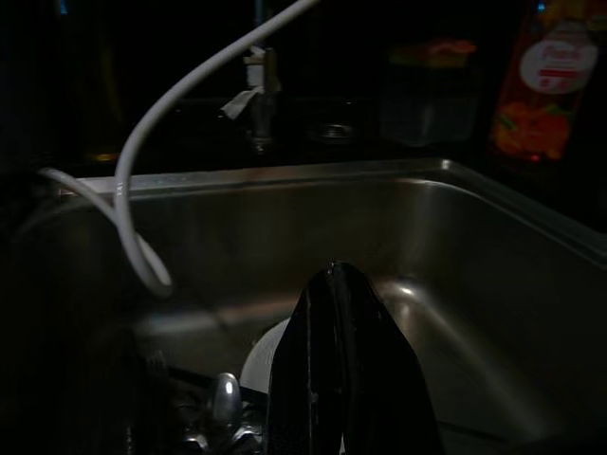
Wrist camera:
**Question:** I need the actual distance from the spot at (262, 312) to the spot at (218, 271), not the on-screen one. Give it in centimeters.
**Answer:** 8.7cm.

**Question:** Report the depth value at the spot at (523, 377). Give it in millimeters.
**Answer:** 419mm.

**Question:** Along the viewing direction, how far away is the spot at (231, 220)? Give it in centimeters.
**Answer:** 47.7cm.

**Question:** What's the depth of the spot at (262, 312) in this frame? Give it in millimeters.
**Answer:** 530mm.

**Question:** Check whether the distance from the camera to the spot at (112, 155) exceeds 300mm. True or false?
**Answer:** True.

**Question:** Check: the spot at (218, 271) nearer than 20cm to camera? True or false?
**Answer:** False.

